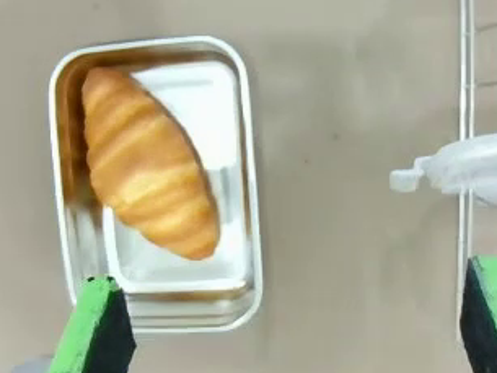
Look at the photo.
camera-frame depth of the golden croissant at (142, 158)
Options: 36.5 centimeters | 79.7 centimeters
36.5 centimeters
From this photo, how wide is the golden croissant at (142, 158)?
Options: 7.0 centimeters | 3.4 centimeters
7.0 centimeters
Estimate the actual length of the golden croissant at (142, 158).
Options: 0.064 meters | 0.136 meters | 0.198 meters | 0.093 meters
0.136 meters
